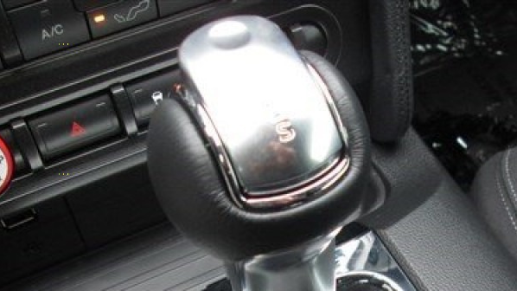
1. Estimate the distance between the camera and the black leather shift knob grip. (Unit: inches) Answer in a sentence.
It's 15.4 inches away.
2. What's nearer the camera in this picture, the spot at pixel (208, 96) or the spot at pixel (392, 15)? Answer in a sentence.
The spot at pixel (208, 96) sits closer.
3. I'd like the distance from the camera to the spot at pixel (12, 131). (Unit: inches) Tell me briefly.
Roughly 20.9 inches from the viewpoint.
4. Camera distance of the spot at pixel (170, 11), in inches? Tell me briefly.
Depth: 21.0 inches.
